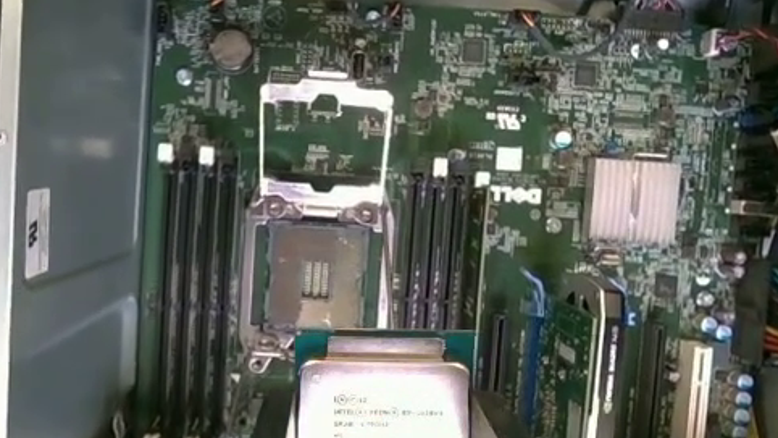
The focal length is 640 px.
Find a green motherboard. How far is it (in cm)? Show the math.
Location: (512, 178)
Endpoints: (145, 219), (738, 252)
Size in the image = √((738 - 145)² + (252 - 219)²) = 594 px
Actual size ≈ 30.5 cm
Distance = focal length · actual size / size in the image = 640 · 30.5 / 594 = 32.9 cm
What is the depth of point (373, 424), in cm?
15.2
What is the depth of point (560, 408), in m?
0.29
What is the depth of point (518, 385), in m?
0.33
